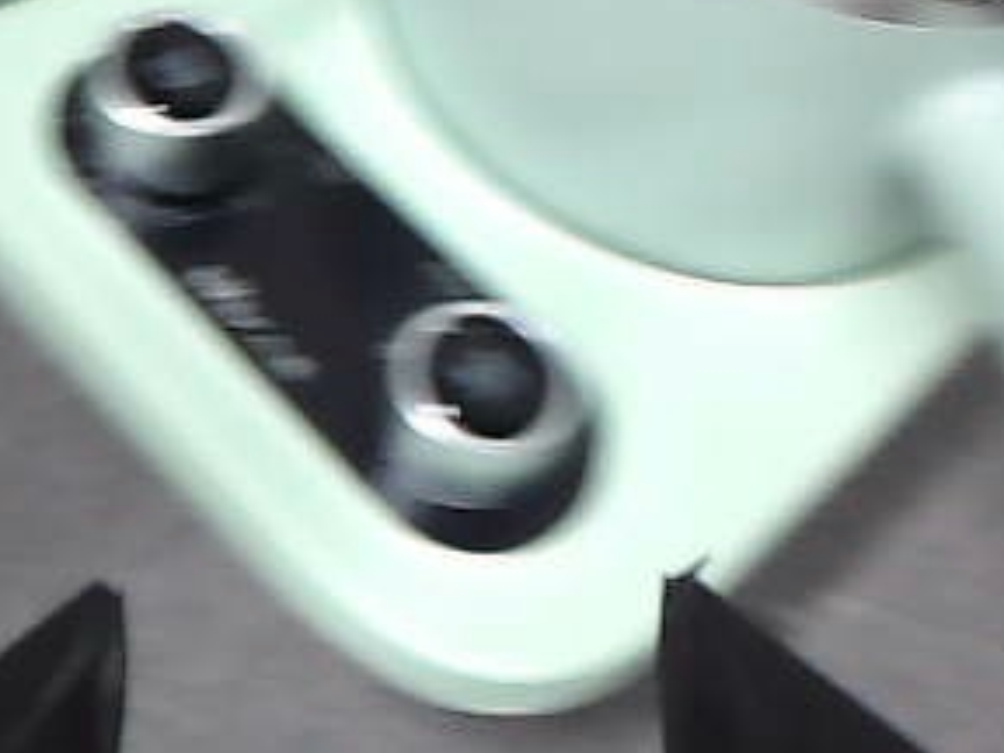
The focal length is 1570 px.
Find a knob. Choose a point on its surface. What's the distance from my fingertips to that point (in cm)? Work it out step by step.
Where the fingertips would meet: at (399, 634), depth: about 12.3 cm
Knob: at (169, 102), depth: about 30.1 cm
Ahead = object depth - fingertip depth = 30.1 - 12.3 = 17.8 cm
Right of the fingertips: about -4.3 cm
Down from the fingertips: about -5.9 cm
Total distance = sqrt(ahead^2 + right^2 + down^2) = sqrt(17.8^2 + (-4.3)^2 + (-5.9)^2) = 19.2 cm
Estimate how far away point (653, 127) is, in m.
0.29
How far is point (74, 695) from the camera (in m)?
0.10
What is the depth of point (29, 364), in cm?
34.8
